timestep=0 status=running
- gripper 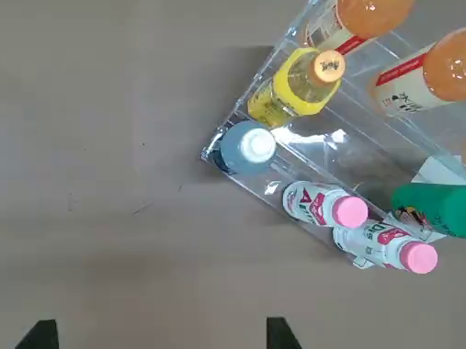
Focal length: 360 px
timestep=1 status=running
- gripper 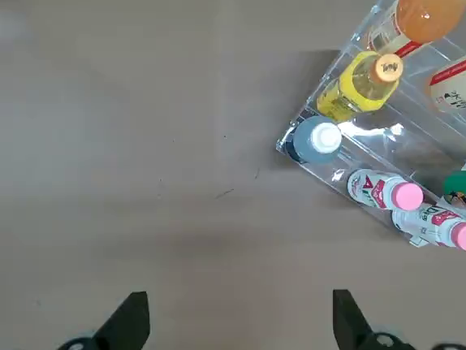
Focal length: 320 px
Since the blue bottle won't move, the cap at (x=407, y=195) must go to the left in the image to meet it.
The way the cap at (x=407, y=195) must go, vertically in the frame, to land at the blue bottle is up.
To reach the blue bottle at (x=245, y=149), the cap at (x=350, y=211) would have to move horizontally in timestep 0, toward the left.
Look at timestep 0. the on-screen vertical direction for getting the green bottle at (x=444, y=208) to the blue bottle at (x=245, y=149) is up
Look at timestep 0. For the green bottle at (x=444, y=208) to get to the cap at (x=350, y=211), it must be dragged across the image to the left.
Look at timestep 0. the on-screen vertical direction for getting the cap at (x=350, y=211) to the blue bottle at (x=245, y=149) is up
